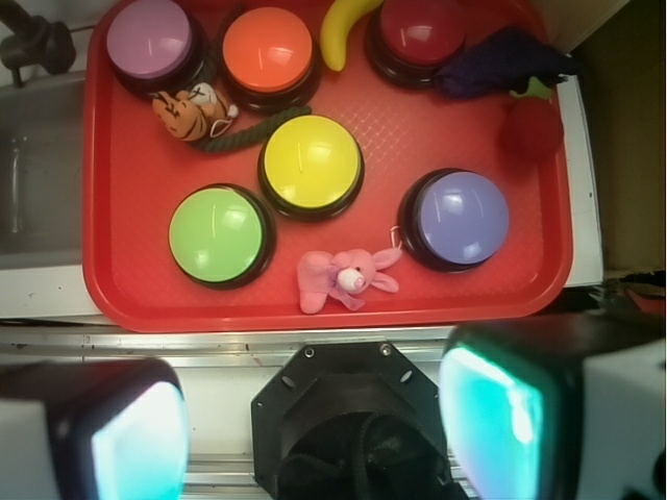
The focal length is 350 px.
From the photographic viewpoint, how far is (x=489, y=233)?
0.266m

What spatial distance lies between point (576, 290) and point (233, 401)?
0.323m

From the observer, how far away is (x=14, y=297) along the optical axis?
28.9cm

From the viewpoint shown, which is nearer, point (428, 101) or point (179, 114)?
point (179, 114)

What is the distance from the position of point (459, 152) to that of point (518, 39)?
0.113m

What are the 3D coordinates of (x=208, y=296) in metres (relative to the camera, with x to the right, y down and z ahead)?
(-0.090, 0.035, 0.287)

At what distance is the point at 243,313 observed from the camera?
28.2 centimetres

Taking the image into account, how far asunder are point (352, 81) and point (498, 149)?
0.143 m

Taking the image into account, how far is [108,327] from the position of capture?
28.7cm

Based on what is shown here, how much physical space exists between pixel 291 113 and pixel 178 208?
11.9cm

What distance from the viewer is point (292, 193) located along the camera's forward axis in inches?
10.24

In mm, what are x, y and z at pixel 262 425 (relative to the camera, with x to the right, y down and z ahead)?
(-44, 137, 271)

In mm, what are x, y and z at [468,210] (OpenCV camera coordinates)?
(118, -34, 265)

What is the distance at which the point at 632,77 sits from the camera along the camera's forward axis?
0.851 ft

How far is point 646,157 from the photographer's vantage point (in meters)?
0.262

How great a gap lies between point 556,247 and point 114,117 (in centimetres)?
40.5

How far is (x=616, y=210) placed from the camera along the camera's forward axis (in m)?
0.296

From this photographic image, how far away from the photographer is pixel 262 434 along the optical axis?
271 mm

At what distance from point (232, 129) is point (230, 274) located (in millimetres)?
124
